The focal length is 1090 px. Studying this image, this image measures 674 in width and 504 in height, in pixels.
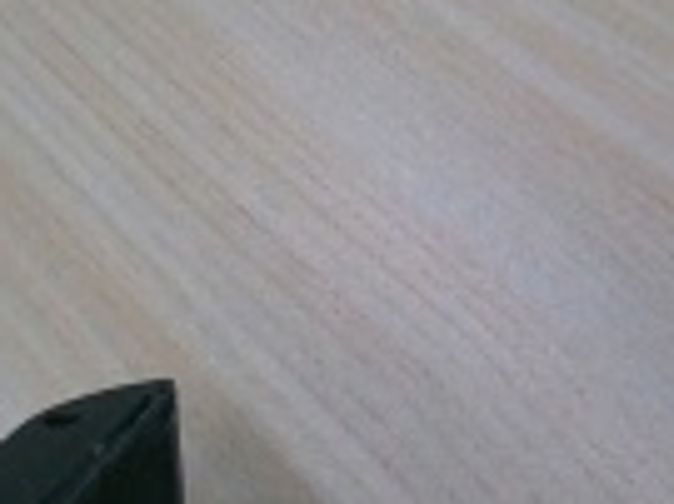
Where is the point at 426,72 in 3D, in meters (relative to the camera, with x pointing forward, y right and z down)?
(0.138, 0.012, -0.022)

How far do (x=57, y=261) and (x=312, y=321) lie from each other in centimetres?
3.0

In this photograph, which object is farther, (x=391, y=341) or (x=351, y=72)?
(x=351, y=72)

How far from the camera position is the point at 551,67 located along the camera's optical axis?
5.33 inches

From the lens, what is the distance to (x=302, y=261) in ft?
0.407

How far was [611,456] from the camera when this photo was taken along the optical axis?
105 millimetres

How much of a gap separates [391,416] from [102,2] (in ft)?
0.239

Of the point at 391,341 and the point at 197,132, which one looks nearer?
the point at 391,341

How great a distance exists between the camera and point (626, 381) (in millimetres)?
110

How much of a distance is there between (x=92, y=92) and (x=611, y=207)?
66 mm

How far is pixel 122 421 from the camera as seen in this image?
0.080 meters

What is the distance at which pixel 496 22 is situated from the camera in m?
0.141

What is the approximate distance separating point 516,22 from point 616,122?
0.81 inches

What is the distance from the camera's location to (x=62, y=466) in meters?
0.073

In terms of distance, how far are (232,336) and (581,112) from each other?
5.0 centimetres

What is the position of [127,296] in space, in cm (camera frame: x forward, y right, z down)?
(12.5, -2.2, 0.5)

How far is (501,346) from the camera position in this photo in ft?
0.375

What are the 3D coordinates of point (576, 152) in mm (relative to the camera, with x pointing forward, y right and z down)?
(128, 29, -12)

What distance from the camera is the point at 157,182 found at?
0.133 meters

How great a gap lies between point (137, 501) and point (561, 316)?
0.175ft
